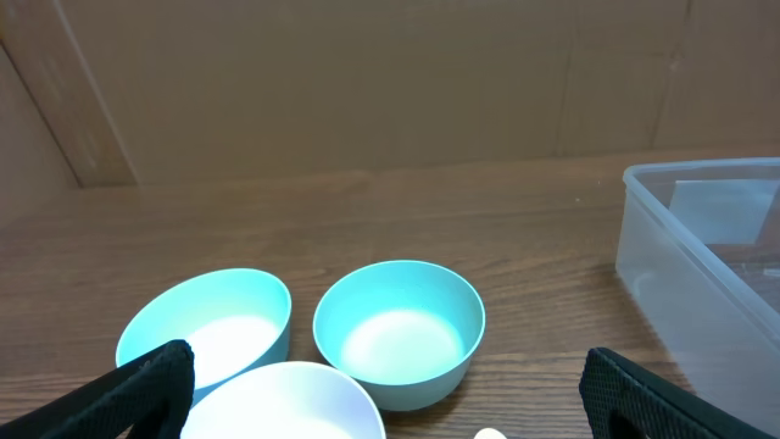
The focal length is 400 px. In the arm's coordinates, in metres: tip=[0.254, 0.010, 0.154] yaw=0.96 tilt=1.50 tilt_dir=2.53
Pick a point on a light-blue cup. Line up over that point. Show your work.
Light-blue cup: at (399, 316)
Going straight down, the gripper lands: below the image
Error right in the image ≈ -0.003 m
Error up in the image ≈ 0.181 m
Image right, in the arm's axes = (cos(yaw), sin(yaw)) = (cos(0.96), sin(0.96)) = (0.574, 0.819)
Image up, in the arm's axes = (-sin(yaw), cos(yaw)) = (-0.819, 0.574)
Move = error right × image right + error up × image up = -0.003 × (0.574, 0.819) + 0.181 × (-0.819, 0.574) = (-0.150, 0.101) m
New position = tip + move = (0.254, 0.010) + (-0.150, 0.101) = (0.104, 0.111) m
Distance to move = √((-0.150)² + 0.101²) = 0.181 m
Already lined up (within 0.02 m)? 0.181 ≥ 0.02, so no
